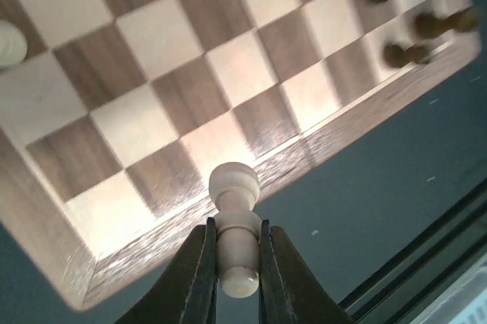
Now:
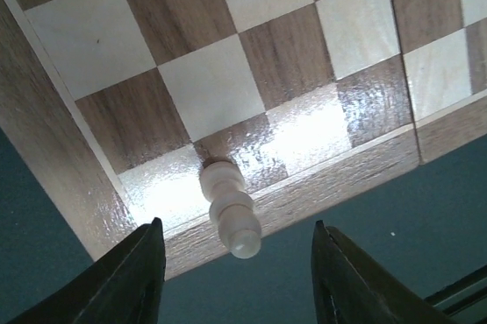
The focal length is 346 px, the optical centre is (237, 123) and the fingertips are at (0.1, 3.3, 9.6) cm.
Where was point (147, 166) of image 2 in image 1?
[89, 193]
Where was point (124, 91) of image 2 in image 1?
[64, 134]
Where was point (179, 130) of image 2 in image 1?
[112, 160]
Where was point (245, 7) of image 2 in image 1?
[151, 62]
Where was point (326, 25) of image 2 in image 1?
[216, 69]
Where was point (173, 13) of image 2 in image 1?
[97, 72]
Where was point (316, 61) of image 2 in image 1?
[213, 96]
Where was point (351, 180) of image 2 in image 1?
[261, 185]
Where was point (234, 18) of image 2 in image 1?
[145, 71]
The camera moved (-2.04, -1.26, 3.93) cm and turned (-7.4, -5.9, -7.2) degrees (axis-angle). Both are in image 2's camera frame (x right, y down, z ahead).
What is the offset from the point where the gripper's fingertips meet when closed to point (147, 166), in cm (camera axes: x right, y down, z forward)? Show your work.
Same point in image 1: (89, 193)
Lens distortion: small
With the camera's turn undone = (89, 193) rotated by (7.4, 5.9, 7.2) degrees = (127, 130)
Disparity in y = 130 - 166 = -36 px
Pixels from centre = 130 - 123 = 7 px
Depth = (focal length * move down - pixels from centre * move ahead) / disparity = (346 * (-1.26) - 7 * 3.93) / (-36) = (-435.96 - 27.51) / (-36) = -463.47 / (-36) = 12.9 cm
Right of the camera = (x - centre x) * depth / focal length = (147 - 237) * 12.9 / 346 = -3.4 cm
Down from the camera = (y - centre y) * depth / focal length = (166 - 123) * 12.9 / 346 = 1.6 cm
Offset = (right, down, depth) - fingertips = (-3.4, 1.6, 12.9) - (0.1, 3.3, 9.6) = (-3.5, -1.7, 3.3) cm
Between the fingers? no
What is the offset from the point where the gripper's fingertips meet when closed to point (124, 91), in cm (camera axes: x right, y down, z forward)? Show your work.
Same point in image 1: (64, 134)
Lens distortion: small
With the camera's turn undone = (64, 134) rotated by (7.4, 5.9, 7.2) degrees = (108, 71)
Disparity in y = 71 - 91 = -20 px
Pixels from centre = 71 - 123 = -52 px
Depth = (focal length * move down - pixels from centre * move ahead) / disparity = (346 * (-1.26) - (-52) * 3.93) / (-20) = (-435.96 - (-204.36)) / (-20) = -231.6 / (-20) = 11.6 cm
Right of the camera = (x - centre x) * depth / focal length = (124 - 237) * 11.6 / 346 = -3.8 cm
Down from the camera = (y - centre y) * depth / focal length = (91 - 123) * 11.6 / 346 = -1.1 cm
Offset = (right, down, depth) - fingertips = (-3.8, -1.1, 11.6) - (0.1, 3.3, 9.6) = (-3.9, -4.4, 2.0) cm
Between the fingers? no
